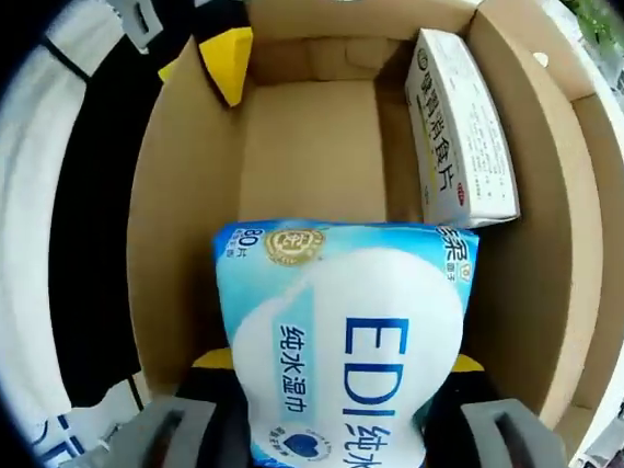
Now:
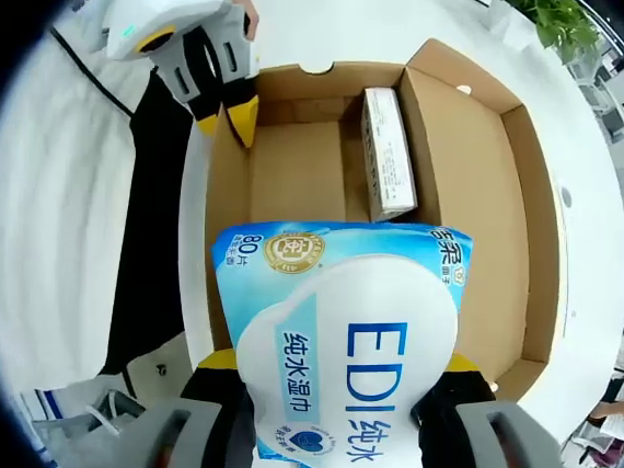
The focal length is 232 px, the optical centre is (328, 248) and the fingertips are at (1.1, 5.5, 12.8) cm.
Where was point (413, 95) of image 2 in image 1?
[504, 47]
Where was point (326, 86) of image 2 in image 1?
[360, 20]
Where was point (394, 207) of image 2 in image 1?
[489, 214]
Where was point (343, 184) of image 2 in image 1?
[383, 168]
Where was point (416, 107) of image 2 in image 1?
[512, 65]
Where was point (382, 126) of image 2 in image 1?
[458, 80]
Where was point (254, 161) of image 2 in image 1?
[247, 130]
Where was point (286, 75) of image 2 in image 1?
out of view
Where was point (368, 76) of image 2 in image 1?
[423, 11]
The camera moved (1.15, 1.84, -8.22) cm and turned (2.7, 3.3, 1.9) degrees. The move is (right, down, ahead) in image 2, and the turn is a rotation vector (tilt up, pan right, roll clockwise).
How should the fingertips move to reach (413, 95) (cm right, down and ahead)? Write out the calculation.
Same point in image 1: (504, 47)
Lens distortion: too large to triangulate
Estimated depth ≈ 14.8 cm
Right of the camera ≈ 6.8 cm
Down from the camera ≈ -12.3 cm
From the fingertips = (right, down, depth) - fingertips = (6.8, -12.3, 14.8) - (1.1, 5.5, 12.8) = (5.7, -17.8, 2.0) cm
Between the fingers? no
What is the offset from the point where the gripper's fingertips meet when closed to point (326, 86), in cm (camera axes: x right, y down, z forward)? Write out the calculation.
Same point in image 1: (360, 20)
Lens distortion: too large to triangulate
Estimated depth ≈ 17.2 cm
Right of the camera ≈ -0.2 cm
Down from the camera ≈ -14.7 cm
From the fingertips = (right, down, depth) - fingertips = (-0.2, -14.7, 17.2) - (1.1, 5.5, 12.8) = (-1.3, -20.2, 4.4) cm
Between the fingers? no
